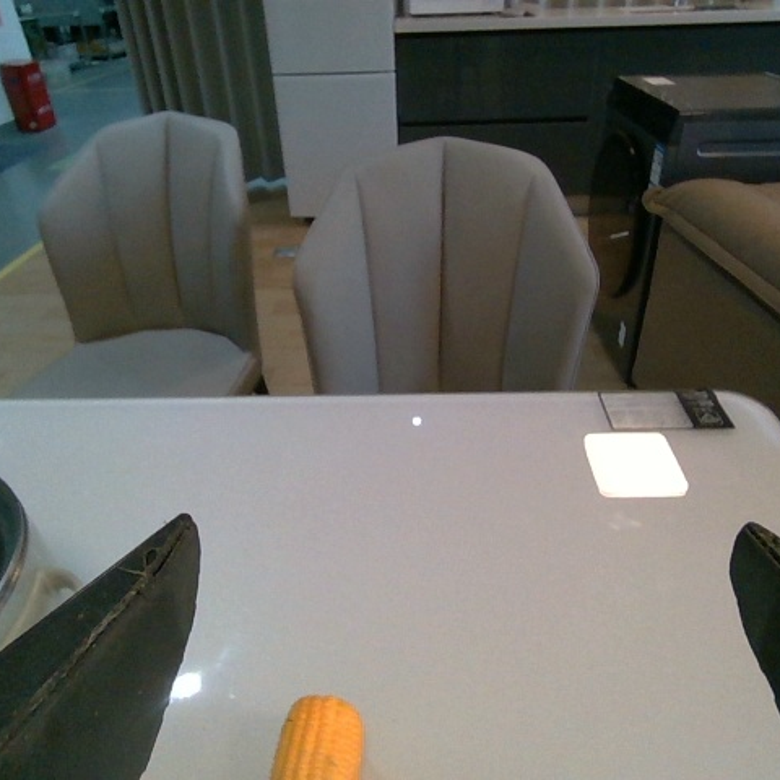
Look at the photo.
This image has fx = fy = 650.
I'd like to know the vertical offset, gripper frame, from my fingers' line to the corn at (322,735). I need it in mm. Down: 286 mm
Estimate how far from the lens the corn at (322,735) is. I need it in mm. 372 mm
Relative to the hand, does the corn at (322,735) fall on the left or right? Left
